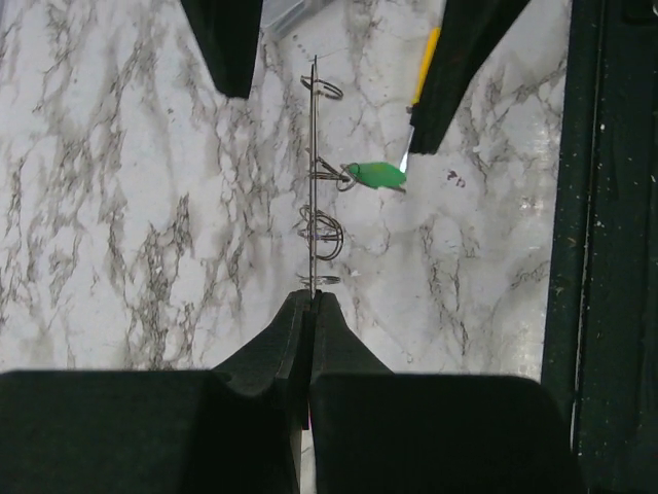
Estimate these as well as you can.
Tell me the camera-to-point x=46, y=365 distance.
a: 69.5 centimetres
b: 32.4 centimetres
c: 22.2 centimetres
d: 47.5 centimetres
d
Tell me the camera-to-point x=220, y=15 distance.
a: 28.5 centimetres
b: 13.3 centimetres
b
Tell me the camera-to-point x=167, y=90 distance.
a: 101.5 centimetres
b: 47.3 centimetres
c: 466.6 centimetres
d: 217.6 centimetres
b
